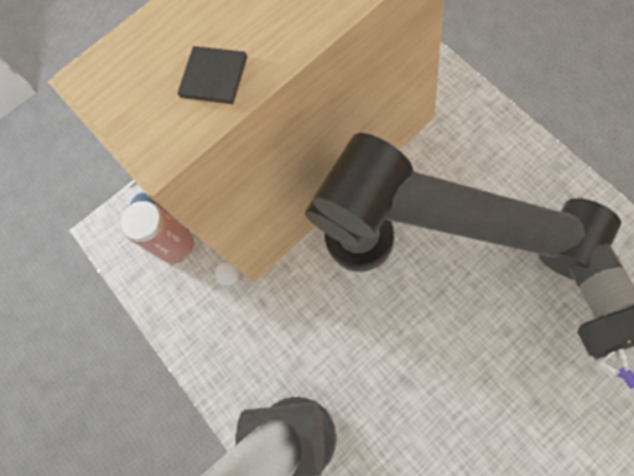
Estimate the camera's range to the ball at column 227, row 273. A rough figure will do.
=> 96 cm.
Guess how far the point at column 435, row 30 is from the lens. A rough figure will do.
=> 78 cm.
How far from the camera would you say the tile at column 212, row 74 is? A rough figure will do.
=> 63 cm.
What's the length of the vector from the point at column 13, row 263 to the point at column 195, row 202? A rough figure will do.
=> 163 cm.
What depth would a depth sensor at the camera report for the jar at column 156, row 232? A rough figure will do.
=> 90 cm.
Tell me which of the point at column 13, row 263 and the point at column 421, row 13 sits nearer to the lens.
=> The point at column 421, row 13.
